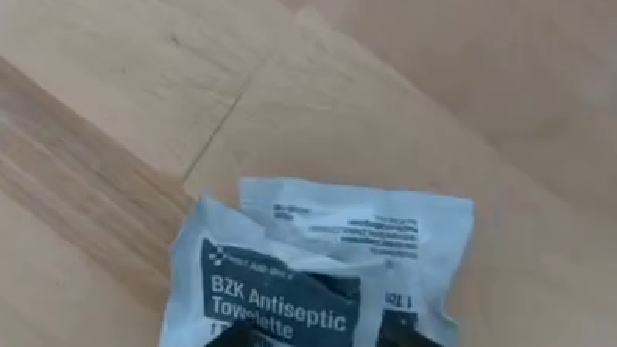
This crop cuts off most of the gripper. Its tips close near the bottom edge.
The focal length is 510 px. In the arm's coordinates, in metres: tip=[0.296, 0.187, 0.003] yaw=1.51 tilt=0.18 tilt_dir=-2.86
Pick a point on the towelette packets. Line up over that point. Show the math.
Towelette packets: pixel (296, 304)
Spot straight below the gripper: (310, 334)
Gap right in the image ≈ -0.004 m
Gap up in the image ≈ 0.009 m
Image right, in the arm's axes = (cos(yaw), sin(yaw)) = (cos(1.51), sin(1.51)) = (0.061, 0.998)
Image up, in the arm's axes = (-sin(yaw), cos(yaw)) = (-0.998, 0.061)
Move = gap right · image right + gap up · image up = -0.004 · (0.061, 0.998) + 0.009 · (-0.998, 0.061) = (-0.009, -0.003) m
Target = tip + move = (0.296, 0.187) + (-0.009, -0.003) = (0.287, 0.184) m
Distance to move = √((-0.009)² + (-0.003)²) = 0.009 m
Lined up before moving (within 0.02 m)? 0.009 < 0.02, so yes
